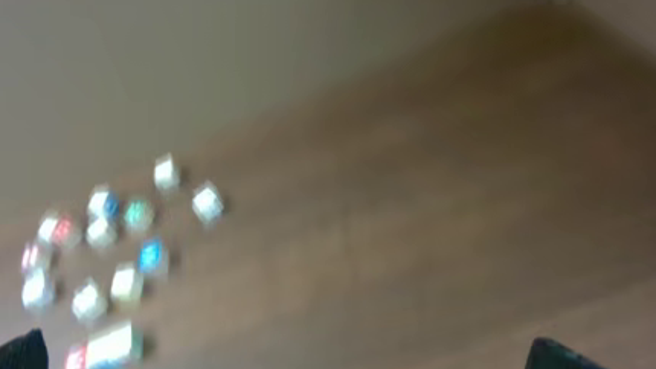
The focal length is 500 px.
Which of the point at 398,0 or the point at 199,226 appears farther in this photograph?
the point at 398,0

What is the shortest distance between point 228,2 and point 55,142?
36.4 cm

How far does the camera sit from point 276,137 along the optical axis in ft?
2.62

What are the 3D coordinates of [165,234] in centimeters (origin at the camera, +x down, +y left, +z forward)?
(7.4, 24.3, 72.0)

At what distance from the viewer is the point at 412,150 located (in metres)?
0.70

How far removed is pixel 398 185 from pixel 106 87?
0.47m

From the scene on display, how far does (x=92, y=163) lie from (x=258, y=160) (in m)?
0.30

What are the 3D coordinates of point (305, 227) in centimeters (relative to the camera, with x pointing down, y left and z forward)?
(5.8, 3.1, 66.0)

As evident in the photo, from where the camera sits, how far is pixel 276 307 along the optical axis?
1.937ft

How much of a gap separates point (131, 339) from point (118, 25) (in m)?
0.43

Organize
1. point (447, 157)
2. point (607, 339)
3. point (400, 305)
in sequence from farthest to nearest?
point (447, 157) → point (400, 305) → point (607, 339)

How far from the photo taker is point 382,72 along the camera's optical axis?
33.04 inches

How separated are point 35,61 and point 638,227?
790 millimetres

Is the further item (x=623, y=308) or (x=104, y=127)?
(x=104, y=127)

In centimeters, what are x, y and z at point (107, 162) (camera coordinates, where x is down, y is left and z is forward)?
(-3.8, 38.2, 82.5)

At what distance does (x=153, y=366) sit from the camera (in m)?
0.58

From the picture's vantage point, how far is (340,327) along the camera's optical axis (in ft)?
1.81

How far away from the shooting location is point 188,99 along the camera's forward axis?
793mm

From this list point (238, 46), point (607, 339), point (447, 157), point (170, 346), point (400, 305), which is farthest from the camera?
point (238, 46)

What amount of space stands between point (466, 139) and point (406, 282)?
0.23 metres

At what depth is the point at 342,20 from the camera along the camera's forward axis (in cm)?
78.3

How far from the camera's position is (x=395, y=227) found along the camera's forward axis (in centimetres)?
62.3

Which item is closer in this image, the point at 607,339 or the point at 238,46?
the point at 607,339
